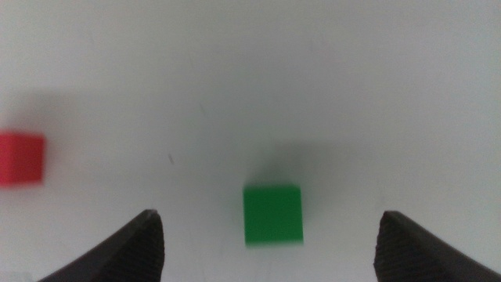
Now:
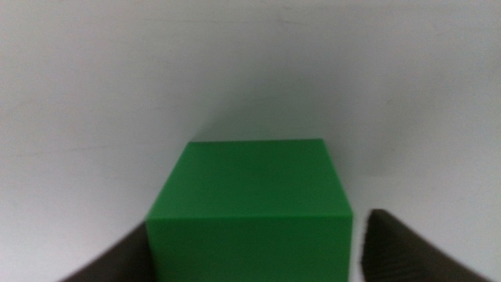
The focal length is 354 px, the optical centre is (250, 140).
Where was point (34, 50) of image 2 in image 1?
[195, 139]
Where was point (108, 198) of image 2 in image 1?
[213, 197]
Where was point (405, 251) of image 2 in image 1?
on the gripper
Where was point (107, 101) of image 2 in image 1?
[218, 157]
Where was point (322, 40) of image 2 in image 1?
[294, 134]
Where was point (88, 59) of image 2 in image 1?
[213, 142]
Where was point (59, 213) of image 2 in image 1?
[192, 204]
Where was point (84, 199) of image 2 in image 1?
[204, 197]
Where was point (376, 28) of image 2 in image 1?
[311, 131]
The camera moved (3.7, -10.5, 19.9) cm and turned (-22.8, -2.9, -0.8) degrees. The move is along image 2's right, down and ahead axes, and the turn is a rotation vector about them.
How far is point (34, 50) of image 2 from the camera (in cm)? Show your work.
Same point in image 1: (195, 139)
Lens distortion: small
Corrected for the turn = (195, 139) rotated by (22.8, 2.9, 0.8) degrees = (211, -10)
Shift in x = 211 - 34 = 177 px
Pixels from centre = 211 - 250 = -39 px
Depth = (focal length · move right - pixels from centre · move ahead) / shift = (354 · 3.7 - (-39) · 19.9) / 177 = (1309.8 - (-776.1)) / 177 = 2085.9 / 177 = 11.8 cm
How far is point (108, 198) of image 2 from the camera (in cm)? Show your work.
Same point in image 1: (213, 197)
Lens distortion: small
Corrected for the turn = (213, 197) rotated by (22.8, 2.9, 0.8) degrees = (231, 54)
Shift in y = 54 - 198 = -144 px
Pixels from centre = 54 - 140 = -86 px
Depth = (focal length · move down - pixels from centre · move ahead) / shift = (354 · (-10.5) - (-86) · 19.9) / (-144) = (-3717 - (-1711.4)) / (-144) = -2005.6 / (-144) = 13.9 cm
